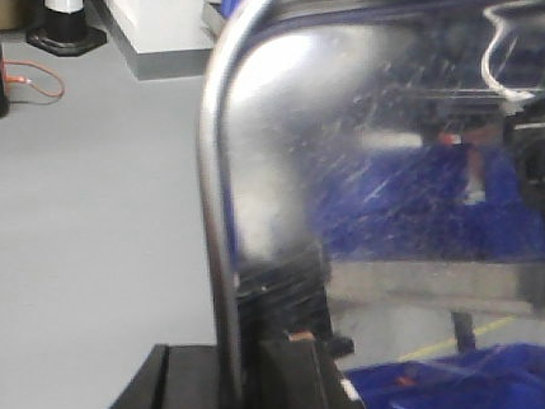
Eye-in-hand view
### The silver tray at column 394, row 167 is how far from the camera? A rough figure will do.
7 inches

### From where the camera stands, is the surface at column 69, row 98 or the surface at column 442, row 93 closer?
The surface at column 442, row 93

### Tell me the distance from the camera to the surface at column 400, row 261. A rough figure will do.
7 inches

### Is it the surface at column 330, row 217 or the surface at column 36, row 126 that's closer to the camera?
The surface at column 330, row 217

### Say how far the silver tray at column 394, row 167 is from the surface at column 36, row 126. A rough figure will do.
85 inches

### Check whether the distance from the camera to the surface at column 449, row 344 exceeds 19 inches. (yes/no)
No

